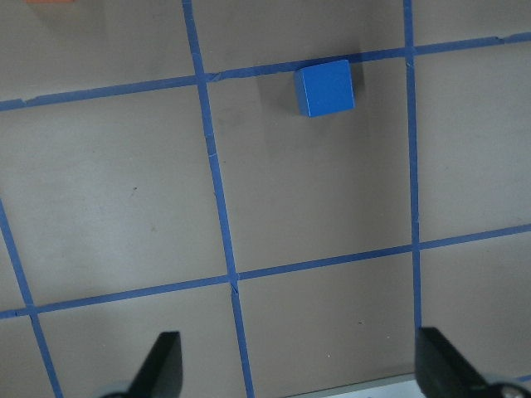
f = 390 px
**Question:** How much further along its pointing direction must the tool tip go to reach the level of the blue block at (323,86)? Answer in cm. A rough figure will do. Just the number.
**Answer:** 25

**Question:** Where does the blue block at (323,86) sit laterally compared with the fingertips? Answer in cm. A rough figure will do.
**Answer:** right: 4

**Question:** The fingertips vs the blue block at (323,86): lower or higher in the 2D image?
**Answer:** lower

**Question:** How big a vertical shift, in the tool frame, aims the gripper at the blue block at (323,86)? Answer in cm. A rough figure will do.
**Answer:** up: 15

